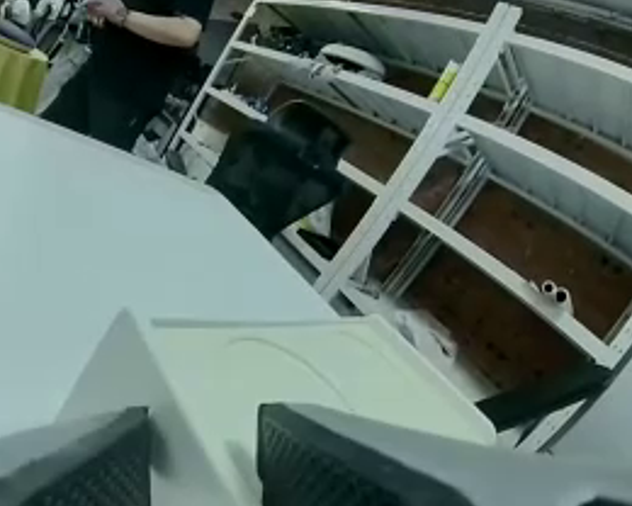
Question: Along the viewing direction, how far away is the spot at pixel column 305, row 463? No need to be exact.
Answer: 9 centimetres

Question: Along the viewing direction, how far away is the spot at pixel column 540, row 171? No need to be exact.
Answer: 145 centimetres

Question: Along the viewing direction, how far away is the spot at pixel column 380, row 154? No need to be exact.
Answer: 254 centimetres

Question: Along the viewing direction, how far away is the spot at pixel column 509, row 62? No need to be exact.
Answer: 169 centimetres

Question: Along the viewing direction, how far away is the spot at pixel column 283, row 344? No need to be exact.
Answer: 19 centimetres

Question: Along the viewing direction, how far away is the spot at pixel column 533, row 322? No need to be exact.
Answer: 188 centimetres

